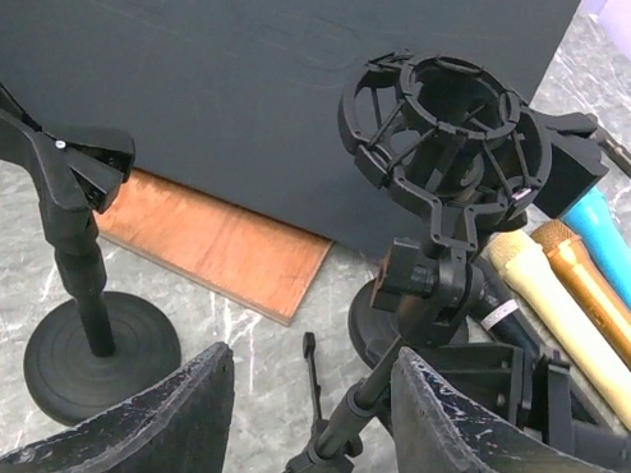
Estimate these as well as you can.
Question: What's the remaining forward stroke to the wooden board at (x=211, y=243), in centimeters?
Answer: Roughly 25.4 cm.

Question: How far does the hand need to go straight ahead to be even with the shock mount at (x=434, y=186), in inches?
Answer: Close to 3.7 in.

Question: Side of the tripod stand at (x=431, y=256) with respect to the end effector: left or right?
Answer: It's right for the tripod stand at (x=431, y=256).

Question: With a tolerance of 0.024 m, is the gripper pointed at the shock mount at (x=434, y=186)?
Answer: No.

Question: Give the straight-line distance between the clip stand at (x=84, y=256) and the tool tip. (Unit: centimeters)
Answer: The clip stand at (x=84, y=256) is 19.5 cm away.

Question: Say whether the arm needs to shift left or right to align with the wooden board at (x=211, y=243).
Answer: Left, judging by the image.

